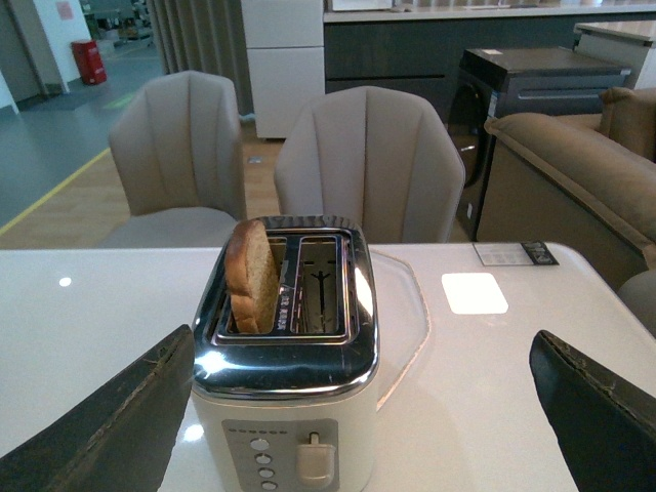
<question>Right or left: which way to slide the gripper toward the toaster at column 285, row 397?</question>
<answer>Left.</answer>
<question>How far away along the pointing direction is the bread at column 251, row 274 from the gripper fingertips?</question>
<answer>About 21.5 cm.</answer>
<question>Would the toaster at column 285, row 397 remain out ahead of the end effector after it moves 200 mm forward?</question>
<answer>No.</answer>
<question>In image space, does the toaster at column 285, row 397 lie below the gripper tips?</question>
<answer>Yes.</answer>
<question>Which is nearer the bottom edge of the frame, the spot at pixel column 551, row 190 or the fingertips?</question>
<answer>The fingertips.</answer>
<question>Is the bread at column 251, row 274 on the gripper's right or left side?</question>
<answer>Left.</answer>
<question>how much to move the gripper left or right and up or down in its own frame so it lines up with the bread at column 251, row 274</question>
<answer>7.4 cm to the left / 12.1 cm down.</answer>
